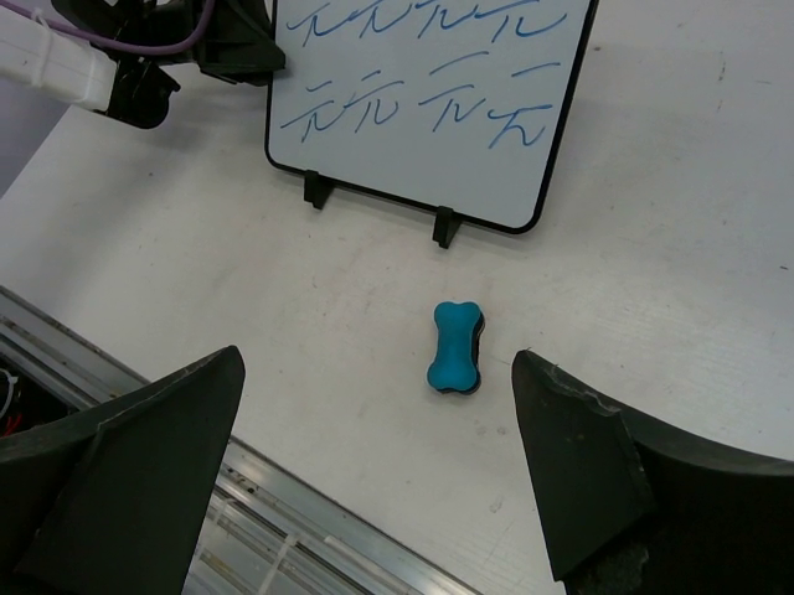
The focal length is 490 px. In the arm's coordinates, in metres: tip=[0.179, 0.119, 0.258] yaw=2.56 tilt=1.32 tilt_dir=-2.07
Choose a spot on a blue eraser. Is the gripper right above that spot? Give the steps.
Blue eraser: at (453, 372)
Spot straight below the gripper: (491, 455)
Offset right in the picture ≈ -0.022 m
Offset up in the picture ≈ 0.060 m
Picture right, in the arm's axes = (cos(yaw), sin(yaw)) = (cos(2.56), sin(2.56)) = (-0.836, 0.549)
Picture up, in the arm's axes = (-sin(yaw), cos(yaw)) = (-0.549, -0.836)
Move = offset right * picture right + offset up * picture up = -0.022 * (-0.836, 0.549) + 0.060 * (-0.549, -0.836) = (-0.015, -0.062) m
Target = tip + move = (0.179, 0.119) + (-0.015, -0.062) = (0.164, 0.057) m
Length of the move = sqrt((-0.015)^2 + (-0.062)^2) = 0.064 m
Lined up (within 0.02 m)? 0.064 >= 0.02, so no
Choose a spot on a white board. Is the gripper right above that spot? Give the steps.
White board: at (426, 102)
Spot straight below the gripper: (491, 455)
Offset right in the picture ≈ -0.022 m
Offset up in the picture ≈ 0.275 m
Picture right, in the arm's axes = (cos(yaw), sin(yaw)) = (cos(2.56), sin(2.56)) = (-0.836, 0.549)
Picture up, in the arm's axes = (-sin(yaw), cos(yaw)) = (-0.549, -0.836)
Move = offset right * picture right + offset up * picture up = -0.022 * (-0.836, 0.549) + 0.275 * (-0.549, -0.836) = (-0.133, -0.242) m
Target = tip + move = (0.179, 0.119) + (-0.133, -0.242) = (0.046, -0.123) m
Length of the move = sqrt((-0.133)^2 + (-0.242)^2) = 0.276 m
Lined up (within 0.02 m)? 0.276 >= 0.02, so no
